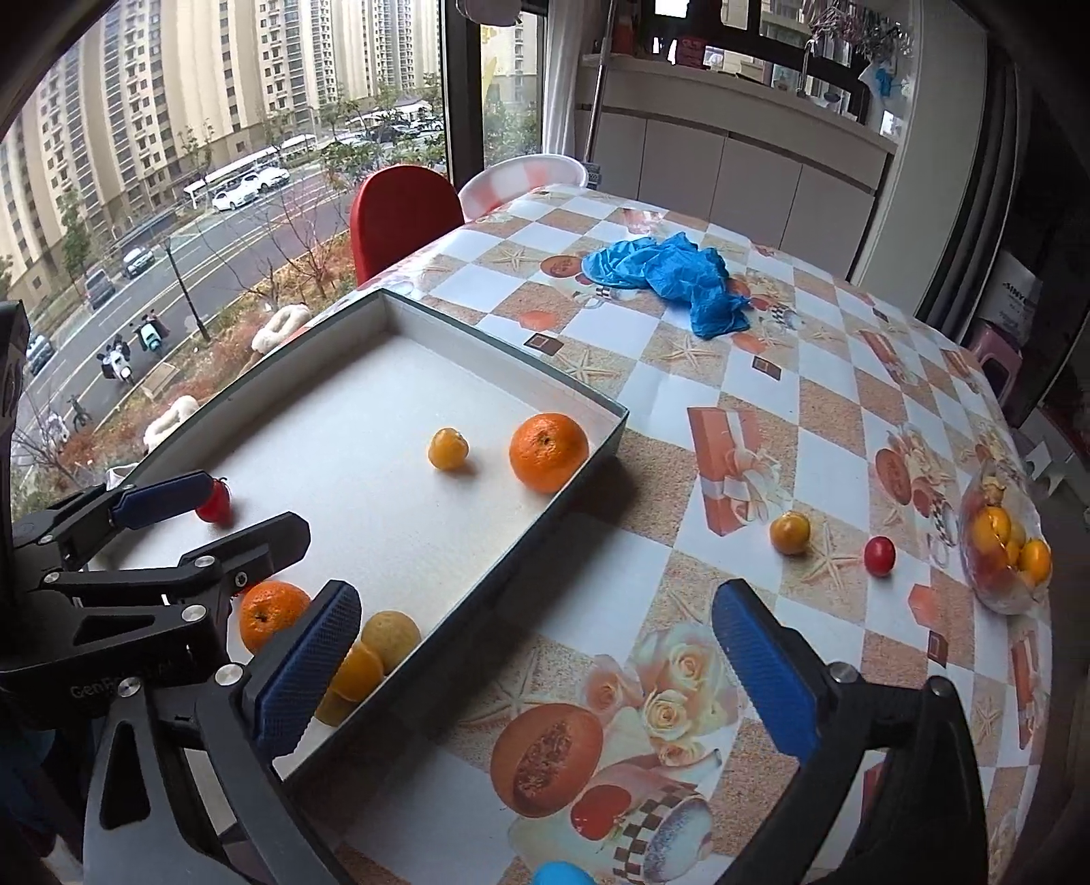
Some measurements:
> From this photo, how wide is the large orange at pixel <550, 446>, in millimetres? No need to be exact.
36 millimeters.
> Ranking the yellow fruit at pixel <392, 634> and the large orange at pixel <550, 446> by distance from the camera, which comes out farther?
The large orange.
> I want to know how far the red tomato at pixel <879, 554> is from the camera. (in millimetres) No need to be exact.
176 millimeters.
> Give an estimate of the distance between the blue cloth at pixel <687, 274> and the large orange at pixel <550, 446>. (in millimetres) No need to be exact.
237 millimeters.
